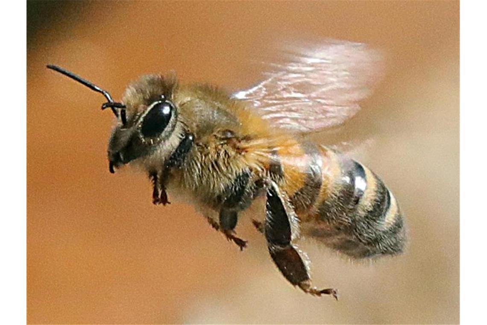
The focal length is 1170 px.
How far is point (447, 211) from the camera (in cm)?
4.9
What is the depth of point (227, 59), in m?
0.049
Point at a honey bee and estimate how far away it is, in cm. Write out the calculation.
Location: (264, 155)
Edges: (49, 67), (397, 204)
Span in pixels = √((397 − 49)² + (204 − 67)²) = 374 px
True span ≈ 1.5 cm
Distance = focal length × true span ÷ span in pixels = 1170 × 1.5 ÷ 374 = 4.7 cm
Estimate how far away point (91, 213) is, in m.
0.050
